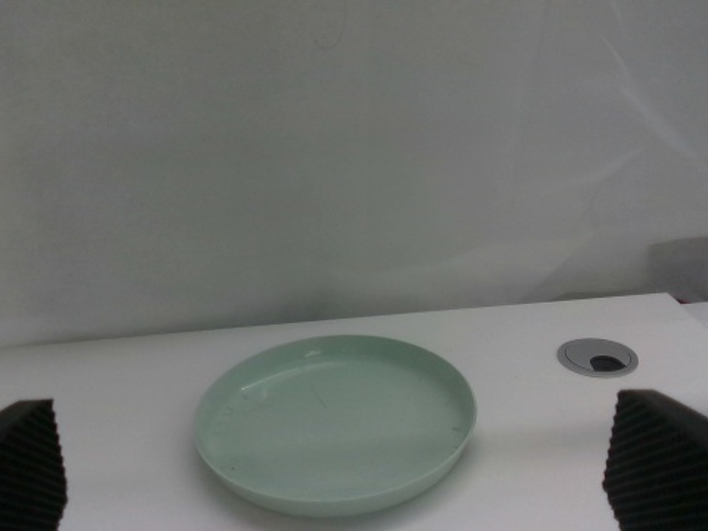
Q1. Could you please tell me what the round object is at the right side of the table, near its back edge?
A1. A grey cable port

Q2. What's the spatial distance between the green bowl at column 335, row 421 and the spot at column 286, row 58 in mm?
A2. 288 mm

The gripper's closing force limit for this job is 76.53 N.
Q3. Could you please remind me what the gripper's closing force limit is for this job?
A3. The closing force limit for this job is 76.53 N.

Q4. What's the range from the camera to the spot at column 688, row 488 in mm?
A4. 100 mm

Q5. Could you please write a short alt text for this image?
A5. An empty pale green dish on a white tabletop, seen between two dark gripper fingers.

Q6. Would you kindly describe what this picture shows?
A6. A shallow, pale green round dish sits on a white table in front of a plain grey backdrop, with a round grey fitting set into the tabletop and dark ridged gripper fingers at the lower edges.

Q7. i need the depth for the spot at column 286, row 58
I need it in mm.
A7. 535 mm

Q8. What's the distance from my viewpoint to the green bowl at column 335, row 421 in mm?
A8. 450 mm

